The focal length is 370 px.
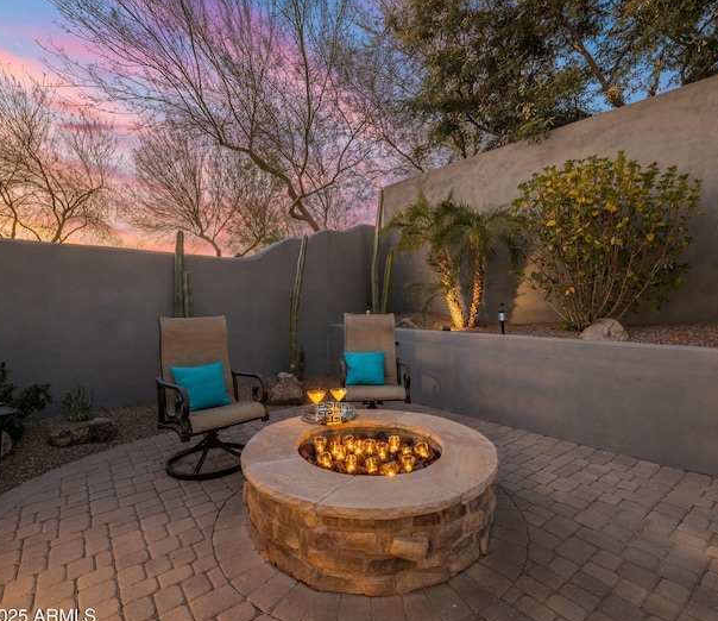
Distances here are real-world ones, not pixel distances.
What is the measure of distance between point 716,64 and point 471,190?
14.7ft

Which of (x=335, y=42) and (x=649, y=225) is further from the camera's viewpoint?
(x=335, y=42)

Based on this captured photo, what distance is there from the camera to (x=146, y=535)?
2.33 m

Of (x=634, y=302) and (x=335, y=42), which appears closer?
(x=634, y=302)

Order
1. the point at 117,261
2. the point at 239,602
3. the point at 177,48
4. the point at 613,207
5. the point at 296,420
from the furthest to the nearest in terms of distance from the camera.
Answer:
the point at 177,48 → the point at 117,261 → the point at 613,207 → the point at 296,420 → the point at 239,602

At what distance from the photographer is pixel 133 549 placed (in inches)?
86.9

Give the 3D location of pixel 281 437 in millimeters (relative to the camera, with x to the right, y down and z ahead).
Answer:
(-581, 949, 2766)

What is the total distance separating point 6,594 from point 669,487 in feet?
14.2

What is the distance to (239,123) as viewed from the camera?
7.44 meters

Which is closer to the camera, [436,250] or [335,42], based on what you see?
[436,250]

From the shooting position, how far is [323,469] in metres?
2.28

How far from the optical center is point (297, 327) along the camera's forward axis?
6.70m

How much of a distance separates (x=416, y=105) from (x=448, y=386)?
20.5 feet

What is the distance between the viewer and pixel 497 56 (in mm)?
7374

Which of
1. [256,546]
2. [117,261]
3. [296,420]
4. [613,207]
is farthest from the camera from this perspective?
[117,261]

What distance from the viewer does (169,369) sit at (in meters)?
3.47

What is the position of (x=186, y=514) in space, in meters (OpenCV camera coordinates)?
(-1.20, 1.42, 2.57)

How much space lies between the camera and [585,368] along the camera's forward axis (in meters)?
3.70

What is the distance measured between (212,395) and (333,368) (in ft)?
12.5

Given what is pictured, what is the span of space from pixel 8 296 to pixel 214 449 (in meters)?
2.96

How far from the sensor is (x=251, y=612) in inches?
68.1

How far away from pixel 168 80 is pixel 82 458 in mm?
6132

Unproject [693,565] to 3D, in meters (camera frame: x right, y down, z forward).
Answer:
(1.84, 1.40, 1.98)
